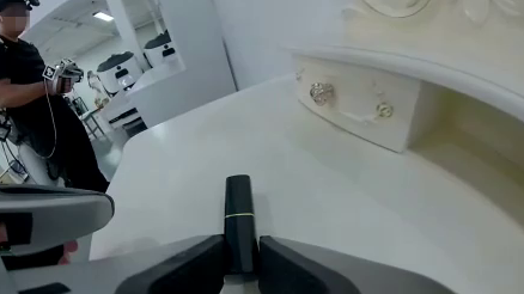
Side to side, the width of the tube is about 0.021m.
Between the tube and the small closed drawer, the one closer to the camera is the tube.
